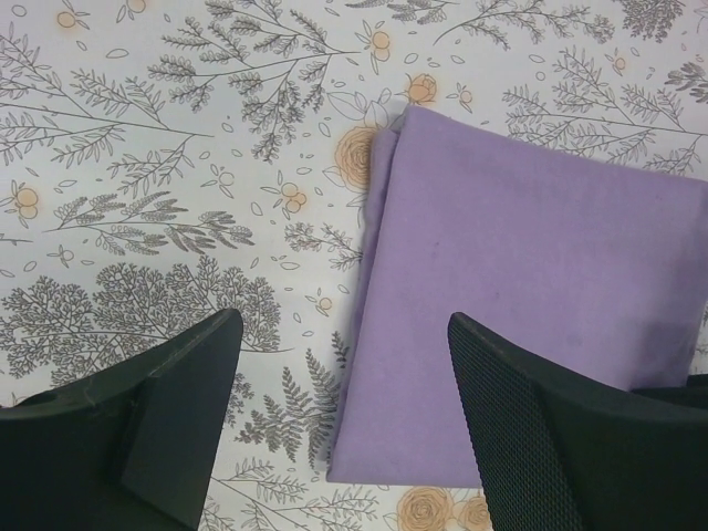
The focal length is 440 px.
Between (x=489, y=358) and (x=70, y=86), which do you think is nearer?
(x=489, y=358)

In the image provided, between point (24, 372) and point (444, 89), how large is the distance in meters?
0.297

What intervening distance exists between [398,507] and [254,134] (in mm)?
256

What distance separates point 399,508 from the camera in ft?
0.947

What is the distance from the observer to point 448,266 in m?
0.268

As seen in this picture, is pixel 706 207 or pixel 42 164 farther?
pixel 706 207

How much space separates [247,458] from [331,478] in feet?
0.176

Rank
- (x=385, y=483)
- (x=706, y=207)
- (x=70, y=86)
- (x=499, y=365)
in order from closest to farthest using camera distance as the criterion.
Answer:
(x=499, y=365) → (x=70, y=86) → (x=385, y=483) → (x=706, y=207)

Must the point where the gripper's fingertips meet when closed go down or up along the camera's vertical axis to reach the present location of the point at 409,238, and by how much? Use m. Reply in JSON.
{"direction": "up", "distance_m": 0.037}

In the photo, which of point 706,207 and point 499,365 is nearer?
point 499,365

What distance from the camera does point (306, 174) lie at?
10.22 inches

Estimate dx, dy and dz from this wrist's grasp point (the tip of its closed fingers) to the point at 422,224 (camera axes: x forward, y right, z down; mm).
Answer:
(114, 48, -46)

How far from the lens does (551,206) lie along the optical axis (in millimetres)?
280

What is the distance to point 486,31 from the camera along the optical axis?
27.3 cm

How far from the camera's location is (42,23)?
22.7 centimetres

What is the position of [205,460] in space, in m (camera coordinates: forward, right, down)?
(0.116, -0.038, 0.051)

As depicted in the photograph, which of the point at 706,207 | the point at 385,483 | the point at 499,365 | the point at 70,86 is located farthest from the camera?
the point at 706,207

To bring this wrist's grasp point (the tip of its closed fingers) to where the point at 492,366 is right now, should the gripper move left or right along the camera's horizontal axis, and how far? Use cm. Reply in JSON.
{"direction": "right", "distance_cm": 3.7}

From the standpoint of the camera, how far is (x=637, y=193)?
295mm

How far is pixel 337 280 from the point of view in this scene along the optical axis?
268 millimetres

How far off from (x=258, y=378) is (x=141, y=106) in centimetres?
17.0

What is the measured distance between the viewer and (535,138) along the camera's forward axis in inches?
11.26

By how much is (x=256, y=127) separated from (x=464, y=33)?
144 mm

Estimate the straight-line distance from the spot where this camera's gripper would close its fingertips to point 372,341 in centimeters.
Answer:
10.9

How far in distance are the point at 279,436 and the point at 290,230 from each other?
0.128 m

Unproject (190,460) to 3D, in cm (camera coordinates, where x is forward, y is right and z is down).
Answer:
(10.5, -3.8, 4.7)

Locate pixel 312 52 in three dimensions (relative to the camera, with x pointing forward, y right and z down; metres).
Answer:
(0.254, -0.019, -0.128)
